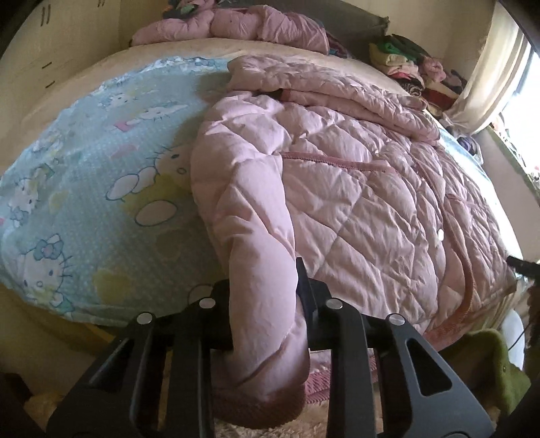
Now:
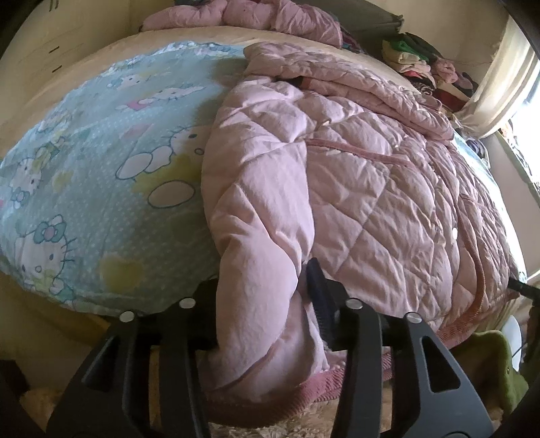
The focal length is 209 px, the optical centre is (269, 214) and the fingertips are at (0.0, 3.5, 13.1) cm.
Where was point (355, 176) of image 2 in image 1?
[329, 186]
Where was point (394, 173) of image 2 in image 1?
[371, 180]
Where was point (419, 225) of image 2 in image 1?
[397, 230]
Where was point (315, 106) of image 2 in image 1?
[293, 119]
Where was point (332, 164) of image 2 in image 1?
[306, 175]
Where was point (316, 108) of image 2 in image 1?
[294, 121]
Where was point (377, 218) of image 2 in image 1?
[352, 225]
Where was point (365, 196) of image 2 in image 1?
[339, 204]
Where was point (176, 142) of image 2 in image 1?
[160, 163]
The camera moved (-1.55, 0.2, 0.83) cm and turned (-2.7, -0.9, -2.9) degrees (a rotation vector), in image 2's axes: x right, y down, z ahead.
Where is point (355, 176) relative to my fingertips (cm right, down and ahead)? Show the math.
In image 1: (329, 186)
Lens distortion: too large to triangulate
Estimated depth ≈ 15.0 cm
Right of the camera ≈ 6.6 cm
Down from the camera ≈ -2.9 cm
Offset = (right, down, depth) - fingertips = (6.6, -2.9, 15.0) - (0.0, 3.5, 13.1) = (6.6, -6.4, 1.9) cm
Between the fingers? no
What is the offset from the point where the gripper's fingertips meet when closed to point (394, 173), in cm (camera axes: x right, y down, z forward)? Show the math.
In image 1: (371, 180)
Lens distortion: too large to triangulate
Estimated depth ≈ 16.7 cm
Right of the camera ≈ 11.7 cm
Down from the camera ≈ -3.8 cm
Offset = (right, down, depth) - fingertips = (11.7, -3.8, 16.7) - (0.0, 3.5, 13.1) = (11.7, -7.3, 3.6) cm
Between the fingers? no
